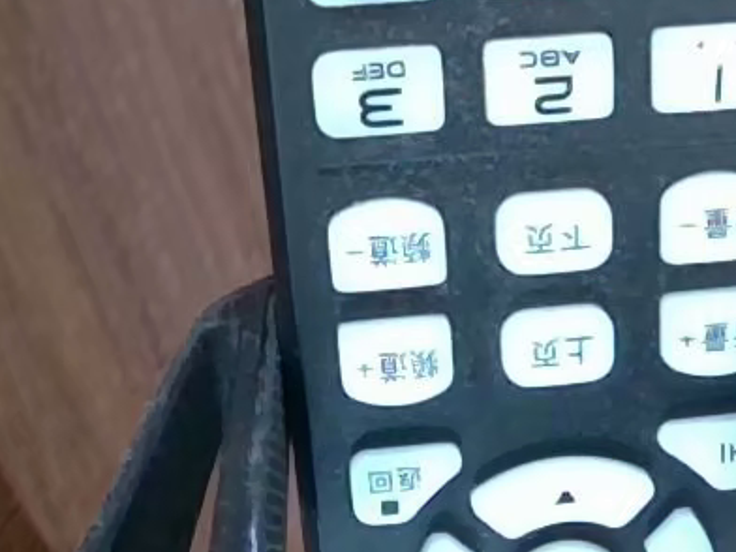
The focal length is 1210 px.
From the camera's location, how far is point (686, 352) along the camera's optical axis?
0.353 ft

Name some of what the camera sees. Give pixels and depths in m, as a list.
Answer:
- black remote control [547,53]: 0.102 m

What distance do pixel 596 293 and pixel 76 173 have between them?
0.113 meters

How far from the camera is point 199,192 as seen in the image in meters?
0.195

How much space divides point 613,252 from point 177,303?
4.33 inches

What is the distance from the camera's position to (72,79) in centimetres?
19.2

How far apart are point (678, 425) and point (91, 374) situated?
12.4cm

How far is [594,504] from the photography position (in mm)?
110

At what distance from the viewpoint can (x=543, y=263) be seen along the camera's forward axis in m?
0.106

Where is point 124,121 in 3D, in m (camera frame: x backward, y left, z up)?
(-0.193, 0.038, 0.024)

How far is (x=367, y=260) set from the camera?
0.346 feet

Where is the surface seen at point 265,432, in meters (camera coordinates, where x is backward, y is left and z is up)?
(-0.101, 0.008, -0.013)

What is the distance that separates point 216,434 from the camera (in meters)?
0.103

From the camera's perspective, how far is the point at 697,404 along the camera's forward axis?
0.109m

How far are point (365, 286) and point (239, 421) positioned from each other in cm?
1.6
